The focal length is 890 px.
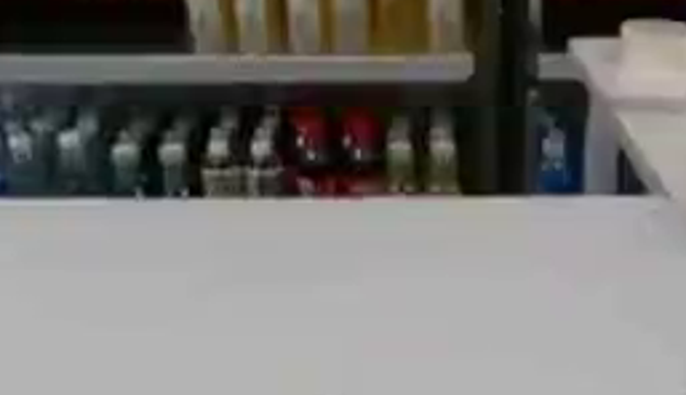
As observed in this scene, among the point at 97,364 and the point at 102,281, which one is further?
the point at 102,281

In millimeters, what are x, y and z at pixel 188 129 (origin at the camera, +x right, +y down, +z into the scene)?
(-253, -113, 1569)

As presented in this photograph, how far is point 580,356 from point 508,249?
0.460ft

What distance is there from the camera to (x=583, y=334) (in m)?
0.497

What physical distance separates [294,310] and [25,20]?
41.60 inches

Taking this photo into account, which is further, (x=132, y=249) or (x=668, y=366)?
(x=132, y=249)

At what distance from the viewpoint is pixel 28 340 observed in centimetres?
52.9

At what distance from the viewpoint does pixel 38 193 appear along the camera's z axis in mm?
1500

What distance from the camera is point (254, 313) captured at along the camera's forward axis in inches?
21.39

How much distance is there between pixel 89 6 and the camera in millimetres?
1419

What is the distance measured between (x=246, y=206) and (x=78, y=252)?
0.125 metres

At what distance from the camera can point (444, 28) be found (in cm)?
137.5

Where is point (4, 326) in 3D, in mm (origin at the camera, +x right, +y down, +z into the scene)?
(-190, 75, 544)

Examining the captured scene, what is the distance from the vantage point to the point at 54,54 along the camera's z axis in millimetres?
1406

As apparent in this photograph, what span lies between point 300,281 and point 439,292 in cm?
8.9

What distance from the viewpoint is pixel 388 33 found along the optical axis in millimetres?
1394

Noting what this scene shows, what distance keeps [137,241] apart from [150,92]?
1.039 m

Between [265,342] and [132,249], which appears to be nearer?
[265,342]

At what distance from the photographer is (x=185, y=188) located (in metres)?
1.498

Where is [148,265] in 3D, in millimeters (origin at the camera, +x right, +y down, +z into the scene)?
(-124, 45, 609)

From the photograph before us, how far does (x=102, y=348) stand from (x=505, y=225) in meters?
0.288
